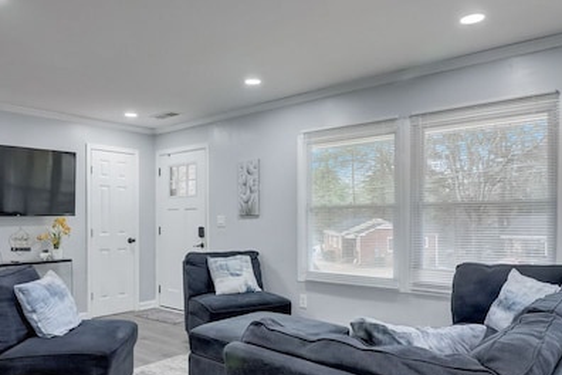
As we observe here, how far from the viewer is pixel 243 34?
3.22 metres

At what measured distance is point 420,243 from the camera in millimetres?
3944

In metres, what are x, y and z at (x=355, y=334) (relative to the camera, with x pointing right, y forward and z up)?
(0.24, 1.49, -0.48)

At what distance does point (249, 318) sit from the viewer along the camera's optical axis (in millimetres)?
3276

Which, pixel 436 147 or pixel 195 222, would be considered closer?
pixel 436 147

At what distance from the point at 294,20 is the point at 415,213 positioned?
1894 mm

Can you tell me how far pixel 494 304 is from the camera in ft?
9.62

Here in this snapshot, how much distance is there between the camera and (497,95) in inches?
145

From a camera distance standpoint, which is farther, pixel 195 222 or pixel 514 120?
pixel 195 222

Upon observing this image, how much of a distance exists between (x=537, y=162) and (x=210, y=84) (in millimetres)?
2720

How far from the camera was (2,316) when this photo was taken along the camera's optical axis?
2477 mm

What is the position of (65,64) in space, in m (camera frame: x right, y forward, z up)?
(-1.72, 3.62, 0.97)

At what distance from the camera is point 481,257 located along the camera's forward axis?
12.0ft

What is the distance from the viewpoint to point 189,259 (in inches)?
171

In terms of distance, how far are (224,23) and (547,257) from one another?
2750mm

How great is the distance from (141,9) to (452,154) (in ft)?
8.45

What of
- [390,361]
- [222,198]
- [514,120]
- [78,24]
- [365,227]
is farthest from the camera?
[222,198]

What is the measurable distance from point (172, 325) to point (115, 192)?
188 centimetres

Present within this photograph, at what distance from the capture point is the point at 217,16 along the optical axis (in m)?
2.92

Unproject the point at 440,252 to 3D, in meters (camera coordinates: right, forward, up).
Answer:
(1.29, 3.84, -0.54)

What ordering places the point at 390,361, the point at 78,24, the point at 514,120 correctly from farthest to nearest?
1. the point at 514,120
2. the point at 78,24
3. the point at 390,361

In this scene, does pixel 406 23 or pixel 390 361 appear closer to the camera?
pixel 390 361

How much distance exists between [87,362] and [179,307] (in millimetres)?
3347
